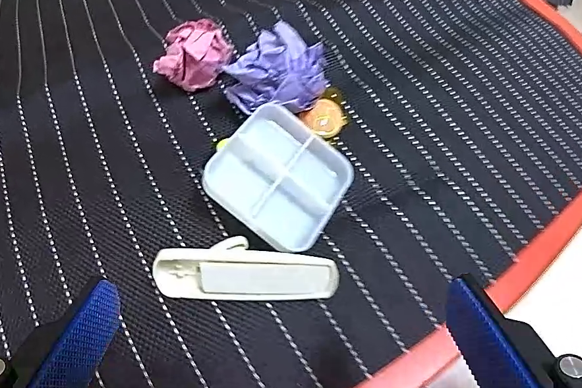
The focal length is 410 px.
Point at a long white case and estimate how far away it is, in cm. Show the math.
Location: (245, 276)
Opposite edges: (152, 269), (337, 269)
Apparent size = 337 − 152 = 185 px
True size ≈ 7.6 cm
Depth = focal length × true size / apparent size = 410 × 7.6 / 185 = 16.8 cm
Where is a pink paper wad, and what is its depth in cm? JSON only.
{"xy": [190, 51], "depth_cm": 20.7}
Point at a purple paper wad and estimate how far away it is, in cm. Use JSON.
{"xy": [277, 68], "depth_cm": 20.7}
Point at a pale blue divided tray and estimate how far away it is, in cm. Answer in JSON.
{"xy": [277, 178], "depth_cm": 18.6}
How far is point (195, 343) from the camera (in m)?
0.155
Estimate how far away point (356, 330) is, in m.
0.164
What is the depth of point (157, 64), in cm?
21.0
